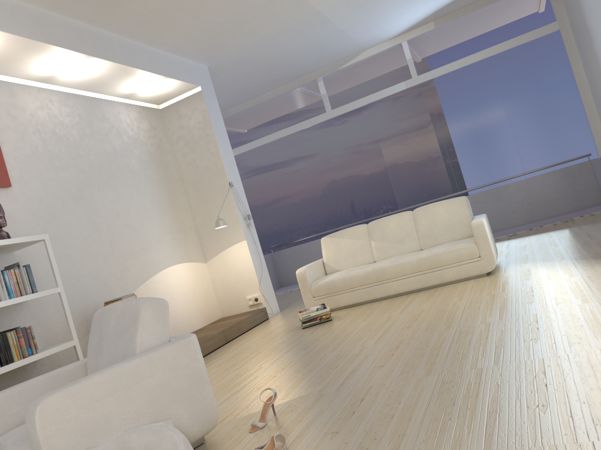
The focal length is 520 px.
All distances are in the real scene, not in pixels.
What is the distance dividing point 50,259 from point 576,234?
5739 mm

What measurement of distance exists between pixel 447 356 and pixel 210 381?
6.67 ft

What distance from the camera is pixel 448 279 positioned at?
5388 mm

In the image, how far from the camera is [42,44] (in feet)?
15.3

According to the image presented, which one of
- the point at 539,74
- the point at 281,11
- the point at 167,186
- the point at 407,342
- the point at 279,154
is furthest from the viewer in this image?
the point at 279,154

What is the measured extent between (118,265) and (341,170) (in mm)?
9339

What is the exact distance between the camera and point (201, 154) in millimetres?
7039

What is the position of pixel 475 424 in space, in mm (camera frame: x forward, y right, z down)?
(2074, 696, 796)

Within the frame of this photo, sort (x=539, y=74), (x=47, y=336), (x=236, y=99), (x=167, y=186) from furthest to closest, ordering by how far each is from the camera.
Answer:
(x=236, y=99) → (x=539, y=74) → (x=167, y=186) → (x=47, y=336)

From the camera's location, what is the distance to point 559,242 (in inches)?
239

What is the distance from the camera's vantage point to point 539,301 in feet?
12.1

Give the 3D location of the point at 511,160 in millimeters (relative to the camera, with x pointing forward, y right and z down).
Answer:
(7977, 3234, -985)

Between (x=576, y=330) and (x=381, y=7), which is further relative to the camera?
(x=381, y=7)

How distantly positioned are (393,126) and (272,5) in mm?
3322

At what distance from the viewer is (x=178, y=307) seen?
6401 millimetres

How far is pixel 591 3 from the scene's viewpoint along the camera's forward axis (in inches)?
229

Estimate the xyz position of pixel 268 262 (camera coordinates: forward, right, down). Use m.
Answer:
(10.67, -0.66, 0.78)

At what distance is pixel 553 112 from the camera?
7695mm

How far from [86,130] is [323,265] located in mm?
3187

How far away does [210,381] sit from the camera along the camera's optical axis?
13.8 feet

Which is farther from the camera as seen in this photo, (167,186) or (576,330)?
(167,186)

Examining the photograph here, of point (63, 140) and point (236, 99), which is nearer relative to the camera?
point (63, 140)

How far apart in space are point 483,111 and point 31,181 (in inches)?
251
